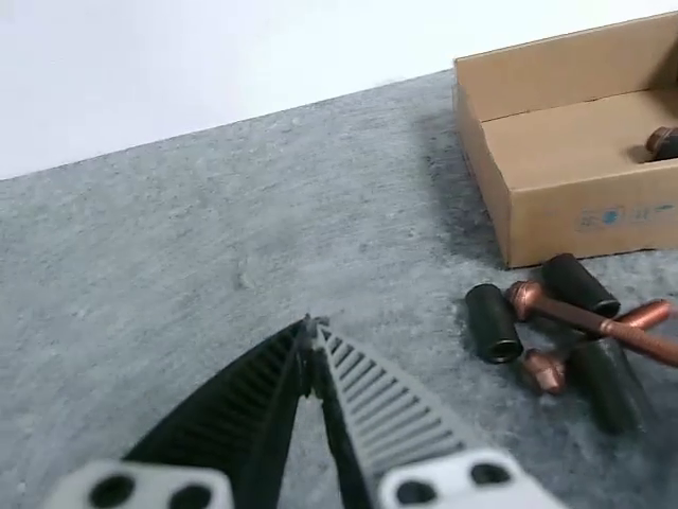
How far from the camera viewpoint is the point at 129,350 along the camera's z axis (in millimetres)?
276

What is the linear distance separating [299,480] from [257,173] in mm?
246

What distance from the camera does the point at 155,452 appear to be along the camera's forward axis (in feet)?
0.265

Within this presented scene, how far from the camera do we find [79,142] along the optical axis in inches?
18.36

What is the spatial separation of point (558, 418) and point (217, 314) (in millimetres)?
184

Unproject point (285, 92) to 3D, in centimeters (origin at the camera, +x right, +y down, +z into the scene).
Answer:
(-5.0, -14.9, 44.1)

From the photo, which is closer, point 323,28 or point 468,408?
point 468,408

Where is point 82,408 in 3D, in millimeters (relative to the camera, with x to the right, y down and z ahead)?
(-137, 82, 255)

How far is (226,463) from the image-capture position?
81 mm

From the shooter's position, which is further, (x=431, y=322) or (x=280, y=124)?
(x=280, y=124)

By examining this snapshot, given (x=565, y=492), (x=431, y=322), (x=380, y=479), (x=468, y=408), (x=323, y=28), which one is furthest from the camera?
(x=323, y=28)

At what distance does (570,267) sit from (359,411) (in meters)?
0.166

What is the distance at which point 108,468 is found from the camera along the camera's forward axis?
0.247 ft

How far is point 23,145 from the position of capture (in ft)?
1.532

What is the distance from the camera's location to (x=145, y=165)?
1.429 feet

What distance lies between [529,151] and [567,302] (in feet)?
0.432

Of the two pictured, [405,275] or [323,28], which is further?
[323,28]

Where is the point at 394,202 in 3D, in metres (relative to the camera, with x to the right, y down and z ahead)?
(0.036, -0.034, 0.314)

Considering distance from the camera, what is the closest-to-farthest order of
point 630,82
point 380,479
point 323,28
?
point 380,479, point 630,82, point 323,28

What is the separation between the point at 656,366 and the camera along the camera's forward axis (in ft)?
0.645

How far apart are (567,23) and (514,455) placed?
37.8 centimetres

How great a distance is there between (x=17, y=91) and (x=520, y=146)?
434 mm

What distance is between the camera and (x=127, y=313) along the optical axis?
11.81 inches
